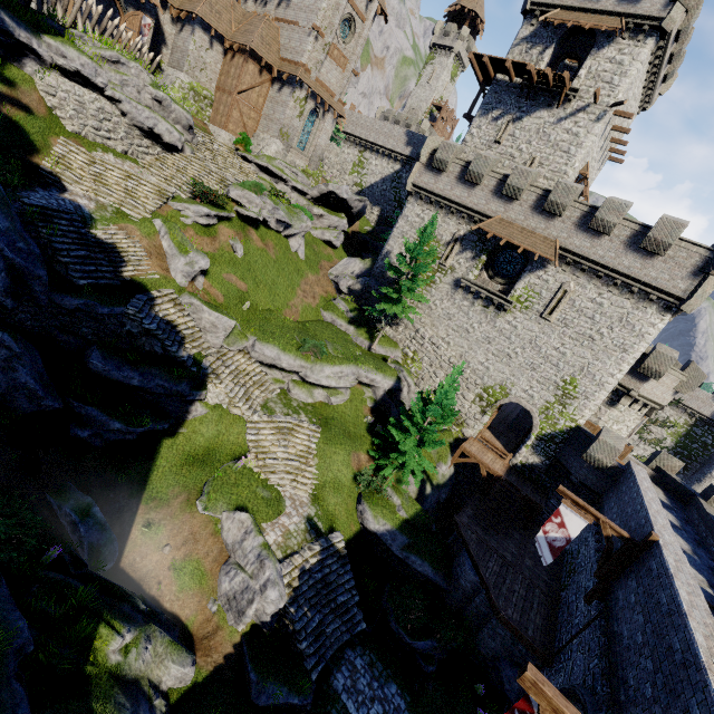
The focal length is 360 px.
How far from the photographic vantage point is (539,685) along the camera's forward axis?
6.56 m

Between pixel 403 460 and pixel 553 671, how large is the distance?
34.8 ft

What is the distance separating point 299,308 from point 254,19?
25.8m

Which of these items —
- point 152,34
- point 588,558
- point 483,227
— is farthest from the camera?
point 152,34

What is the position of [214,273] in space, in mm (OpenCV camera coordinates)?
(-8747, -5111, 21953)

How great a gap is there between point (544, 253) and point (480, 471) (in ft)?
51.6

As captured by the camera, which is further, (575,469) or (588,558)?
(575,469)

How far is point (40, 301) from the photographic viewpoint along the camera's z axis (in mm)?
14219

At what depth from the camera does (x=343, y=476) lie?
783 inches

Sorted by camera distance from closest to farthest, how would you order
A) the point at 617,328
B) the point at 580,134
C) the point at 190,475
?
the point at 190,475 < the point at 617,328 < the point at 580,134

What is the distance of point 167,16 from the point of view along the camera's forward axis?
28953 millimetres

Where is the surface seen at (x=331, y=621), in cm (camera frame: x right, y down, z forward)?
(-107, 1128, 1520)

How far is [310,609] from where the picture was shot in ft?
48.1

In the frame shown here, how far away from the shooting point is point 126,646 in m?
10.4

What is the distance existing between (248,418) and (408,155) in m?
37.9

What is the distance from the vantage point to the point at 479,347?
1051 inches

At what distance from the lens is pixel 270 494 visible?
17.3 m

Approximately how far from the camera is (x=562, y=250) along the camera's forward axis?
2323 cm

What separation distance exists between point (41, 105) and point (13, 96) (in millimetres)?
1275

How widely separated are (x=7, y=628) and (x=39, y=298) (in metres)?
11.4

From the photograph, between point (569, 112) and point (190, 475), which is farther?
point (569, 112)

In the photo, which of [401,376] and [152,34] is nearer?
[401,376]

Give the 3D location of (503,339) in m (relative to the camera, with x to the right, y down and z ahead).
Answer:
(10.58, -1.25, 25.73)
